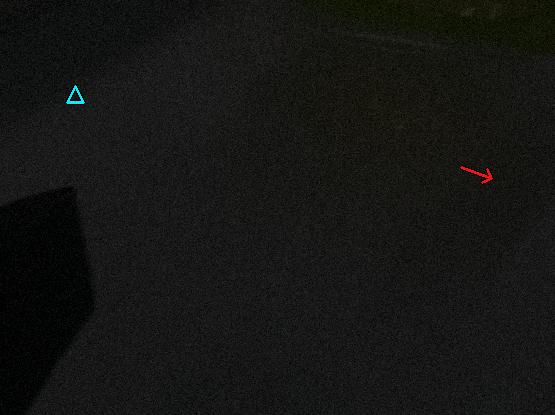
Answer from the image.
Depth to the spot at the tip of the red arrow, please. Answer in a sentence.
I'd estimate 17.5 centimeters.
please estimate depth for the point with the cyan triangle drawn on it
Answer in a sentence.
It's roughly 19.2 centimeters from the lens.
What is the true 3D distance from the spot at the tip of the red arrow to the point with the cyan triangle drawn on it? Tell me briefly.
14.9 centimeters or so.
